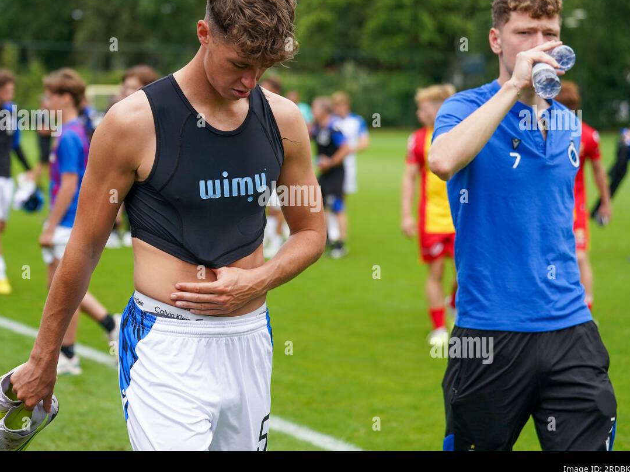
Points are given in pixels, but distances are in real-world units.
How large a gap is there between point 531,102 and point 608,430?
137cm

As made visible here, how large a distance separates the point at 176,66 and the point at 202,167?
43591mm

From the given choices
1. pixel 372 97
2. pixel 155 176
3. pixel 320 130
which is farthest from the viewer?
pixel 372 97

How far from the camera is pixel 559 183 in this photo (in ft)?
12.3

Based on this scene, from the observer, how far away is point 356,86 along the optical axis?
4985cm

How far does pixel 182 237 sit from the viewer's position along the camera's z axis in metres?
3.12

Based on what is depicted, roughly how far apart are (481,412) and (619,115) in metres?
48.2

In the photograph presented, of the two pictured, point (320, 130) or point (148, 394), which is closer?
point (148, 394)

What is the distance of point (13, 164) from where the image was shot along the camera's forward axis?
29.0 metres

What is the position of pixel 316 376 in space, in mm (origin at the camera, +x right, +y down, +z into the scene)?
(9, 1169, 7558)

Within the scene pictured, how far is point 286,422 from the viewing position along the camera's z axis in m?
6.32

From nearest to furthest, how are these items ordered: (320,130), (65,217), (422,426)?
(422,426) → (65,217) → (320,130)

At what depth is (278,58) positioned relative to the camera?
3016 mm

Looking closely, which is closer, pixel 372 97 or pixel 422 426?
pixel 422 426

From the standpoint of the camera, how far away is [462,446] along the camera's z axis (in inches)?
147

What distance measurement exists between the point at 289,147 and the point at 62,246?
4502 mm

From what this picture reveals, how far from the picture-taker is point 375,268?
13.1 metres

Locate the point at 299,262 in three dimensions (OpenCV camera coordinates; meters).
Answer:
(-0.06, 0.10, 3.43)

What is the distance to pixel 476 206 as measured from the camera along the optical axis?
3.73m

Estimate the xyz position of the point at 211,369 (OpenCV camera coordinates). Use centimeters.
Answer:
(-36, 46, 315)

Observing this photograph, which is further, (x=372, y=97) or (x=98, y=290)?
(x=372, y=97)

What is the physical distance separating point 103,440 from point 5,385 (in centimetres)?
275

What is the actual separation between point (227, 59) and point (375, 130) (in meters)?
47.8
